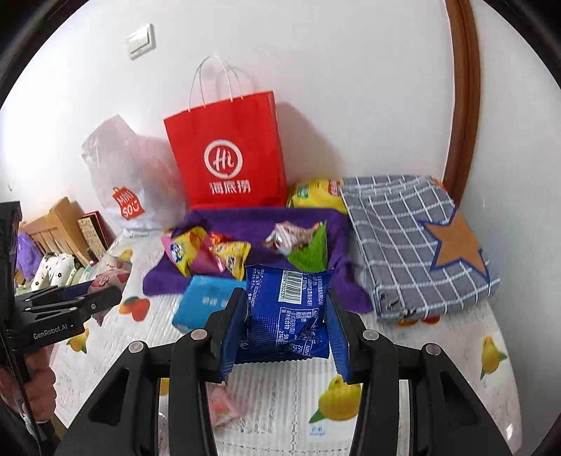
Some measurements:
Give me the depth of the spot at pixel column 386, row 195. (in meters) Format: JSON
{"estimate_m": 0.434}

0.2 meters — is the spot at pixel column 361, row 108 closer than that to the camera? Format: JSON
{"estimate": false}

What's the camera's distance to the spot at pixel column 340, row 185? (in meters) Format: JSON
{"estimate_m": 0.452}

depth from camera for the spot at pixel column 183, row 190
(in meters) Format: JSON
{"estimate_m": 0.498}

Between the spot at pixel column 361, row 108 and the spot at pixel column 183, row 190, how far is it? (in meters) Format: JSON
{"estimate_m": 0.477}

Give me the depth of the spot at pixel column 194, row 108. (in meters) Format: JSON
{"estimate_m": 0.338}

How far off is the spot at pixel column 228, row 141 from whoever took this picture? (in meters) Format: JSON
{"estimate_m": 0.377}

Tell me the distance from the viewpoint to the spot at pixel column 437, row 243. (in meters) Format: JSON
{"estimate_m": 0.337}

